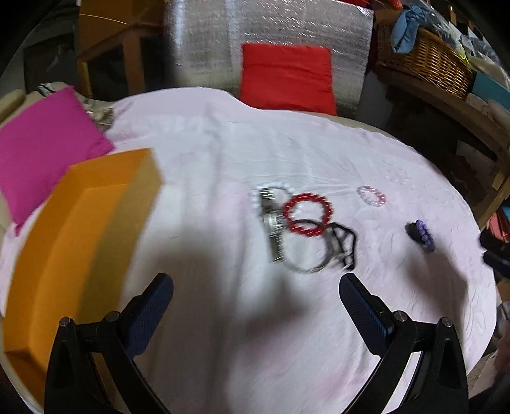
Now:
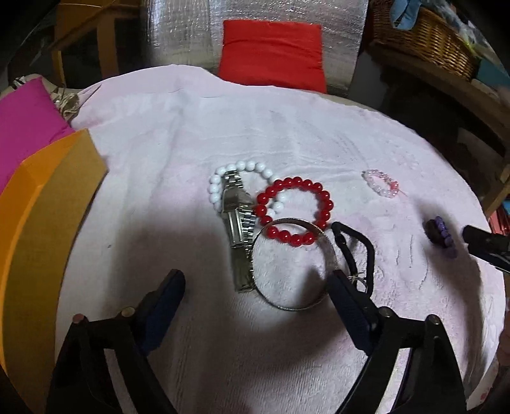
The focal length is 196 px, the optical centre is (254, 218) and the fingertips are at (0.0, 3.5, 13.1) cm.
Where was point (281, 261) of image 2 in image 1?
[299, 245]
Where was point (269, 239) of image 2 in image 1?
[292, 232]
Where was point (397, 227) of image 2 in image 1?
[381, 227]
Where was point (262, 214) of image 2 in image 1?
[287, 216]
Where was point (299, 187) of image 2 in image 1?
[311, 199]
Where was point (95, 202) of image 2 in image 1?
[158, 205]
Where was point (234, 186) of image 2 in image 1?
[269, 198]
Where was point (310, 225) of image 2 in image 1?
[317, 224]
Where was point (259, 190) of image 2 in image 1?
[284, 201]
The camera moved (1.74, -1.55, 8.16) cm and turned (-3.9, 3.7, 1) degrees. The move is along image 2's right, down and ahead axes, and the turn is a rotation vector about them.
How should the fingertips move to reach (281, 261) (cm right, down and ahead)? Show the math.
In image 1: (299, 245)
Lens distortion: small
Without the rotation = (299, 245) rotated by (3.9, -3.7, -1) degrees = (286, 231)
Disparity in y = 231 - 261 = -30 px
Pixels from centre = 231 - 218 = 13 px
Depth = (focal length * move down - pixels from centre * move ahead) / disparity = (196 * (-1.55) - 13 * 8.16) / (-30) = (-303.8 - 106.08) / (-30) = -409.88 / (-30) = 13.7 cm
Right of the camera = (x - centre x) * depth / focal length = (281 - 254) * 13.7 / 196 = 1.9 cm
Down from the camera = (y - centre y) * depth / focal length = (261 - 218) * 13.7 / 196 = 3.0 cm
Offset = (right, down, depth) - fingertips = (1.9, 3.0, 13.7) - (0.0, 3.5, 13.1) = (1.9, -0.5, 0.6) cm
If I closed now, would that point be between the fingertips? maybe
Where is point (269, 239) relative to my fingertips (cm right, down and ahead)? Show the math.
In image 1: (292, 232)
Lens distortion: small
Without the rotation = (292, 232) rotated by (3.9, -3.7, -1) degrees = (279, 218)
Disparity in y = 218 - 239 = -21 px
Pixels from centre = 218 - 218 = 0 px
Depth = (focal length * move down - pixels from centre * move ahead) / disparity = (196 * (-1.55) - 0 * 8.16) / (-21) = (-303.8 - 0) / (-21) = -303.8 / (-21) = 14.5 cm
Right of the camera = (x - centre x) * depth / focal length = (269 - 254) * 14.5 / 196 = 1.1 cm
Down from the camera = (y - centre y) * depth / focal length = (239 - 218) * 14.5 / 196 = 1.6 cm
Offset = (right, down, depth) - fingertips = (1.1, 1.6, 14.5) - (0.0, 3.5, 13.1) = (1.1, -1.9, 1.4) cm
If I closed now, would that point be between the fingertips? no
